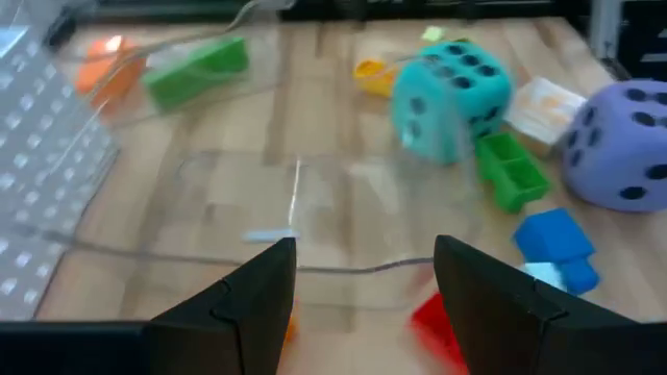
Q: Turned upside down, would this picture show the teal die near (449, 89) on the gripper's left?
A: Yes.
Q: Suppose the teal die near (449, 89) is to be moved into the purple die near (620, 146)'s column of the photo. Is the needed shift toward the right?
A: Yes.
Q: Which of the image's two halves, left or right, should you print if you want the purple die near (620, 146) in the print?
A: Right.
